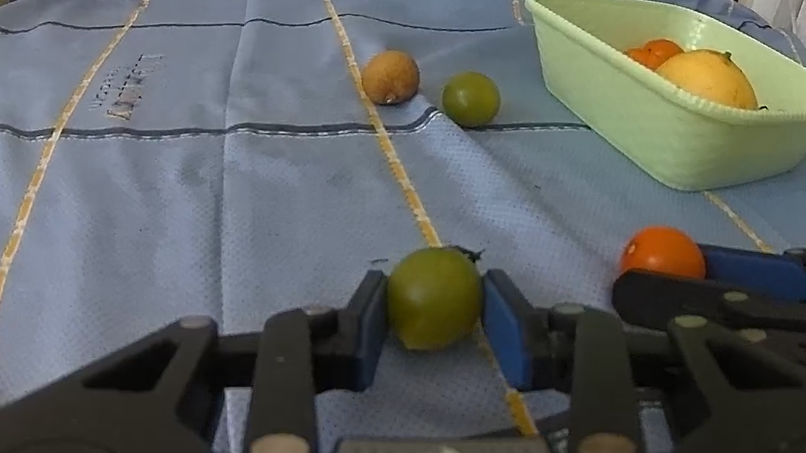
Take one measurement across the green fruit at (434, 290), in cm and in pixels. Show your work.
Real size ≈ 2.8 cm
Edge pixels: (434, 244), (434, 351)
Apparent size = 351 - 244 = 107 px
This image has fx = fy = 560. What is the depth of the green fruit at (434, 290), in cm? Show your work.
Depth = focal length * real size / apparent size = 560 * 2.8 / 107 = 14.7 cm
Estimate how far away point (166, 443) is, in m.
0.056
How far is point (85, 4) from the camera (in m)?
0.372
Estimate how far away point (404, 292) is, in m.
0.136
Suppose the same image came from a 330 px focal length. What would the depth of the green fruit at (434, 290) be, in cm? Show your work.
Depth = focal length * real size / apparent size = 330 * 2.8 / 107 = 8.6 cm
